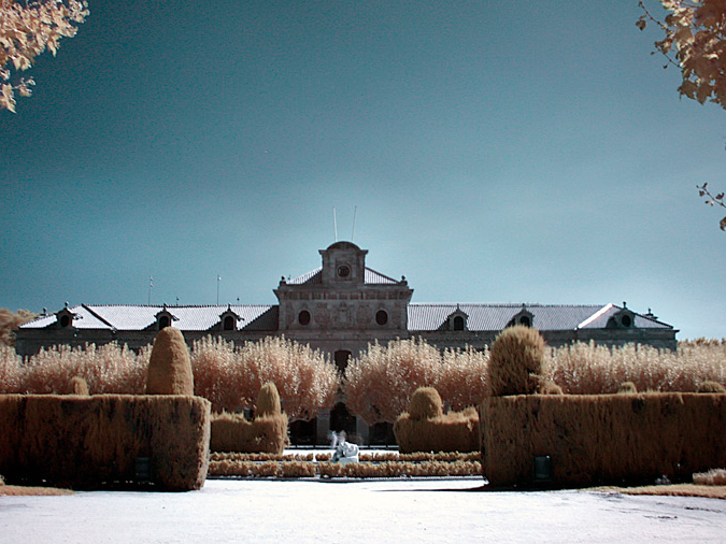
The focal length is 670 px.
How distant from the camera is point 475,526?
9364mm

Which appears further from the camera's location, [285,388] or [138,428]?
[285,388]

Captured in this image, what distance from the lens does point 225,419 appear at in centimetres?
2694

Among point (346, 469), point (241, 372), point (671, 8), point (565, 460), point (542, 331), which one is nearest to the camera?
point (671, 8)

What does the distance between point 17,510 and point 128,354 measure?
3392 centimetres

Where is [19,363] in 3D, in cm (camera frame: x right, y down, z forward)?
(-2244, 601, 4338)

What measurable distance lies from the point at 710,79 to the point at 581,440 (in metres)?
13.0

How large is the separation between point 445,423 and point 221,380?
16864 mm

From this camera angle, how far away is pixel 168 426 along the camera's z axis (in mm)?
15714

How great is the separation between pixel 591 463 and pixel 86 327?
44553mm

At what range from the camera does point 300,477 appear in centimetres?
2087

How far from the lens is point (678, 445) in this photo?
15874 millimetres

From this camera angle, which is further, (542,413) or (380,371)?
(380,371)

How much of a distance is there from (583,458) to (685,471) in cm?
245

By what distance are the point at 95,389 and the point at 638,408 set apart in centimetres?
3331

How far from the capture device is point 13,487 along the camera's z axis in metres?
13.7

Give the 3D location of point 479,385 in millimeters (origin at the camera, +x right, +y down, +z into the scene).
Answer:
(6524, 6384, 38119)

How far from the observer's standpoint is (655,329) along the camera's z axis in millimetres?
51621

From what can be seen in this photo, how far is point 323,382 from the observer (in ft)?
138

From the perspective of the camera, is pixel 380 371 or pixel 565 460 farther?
pixel 380 371

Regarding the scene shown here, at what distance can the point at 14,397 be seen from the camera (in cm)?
1581

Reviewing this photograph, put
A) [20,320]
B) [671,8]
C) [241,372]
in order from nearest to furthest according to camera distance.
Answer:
[671,8] → [241,372] → [20,320]

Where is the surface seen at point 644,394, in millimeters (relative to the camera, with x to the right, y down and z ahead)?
(6811, 2953, 16508)
